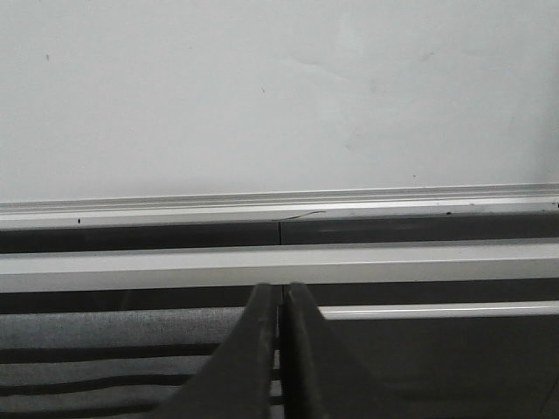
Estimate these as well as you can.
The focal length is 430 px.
> Could you work out the distance between the spot at (493, 133) and the whiteboard at pixel (279, 97)? Round it.
around 12 cm
> Could you work out the distance between the spot at (486, 230) and the spot at (540, 118)? Round it.
around 8 cm
> Could you work out the distance between the spot at (244, 168) and the spot at (299, 22)? Round it.
around 8 cm
> Could you work out the distance between the spot at (325, 278) and the spot at (518, 112)? Round it.
around 15 cm
> Estimate the camera's range to the whiteboard at pixel (279, 97). Round it.
around 22 cm
> Give me the depth of the spot at (518, 112). Round it.
around 22 cm
> Tell me how far into the scene the spot at (325, 278) sits, measured from the camera. Round it.
around 29 cm
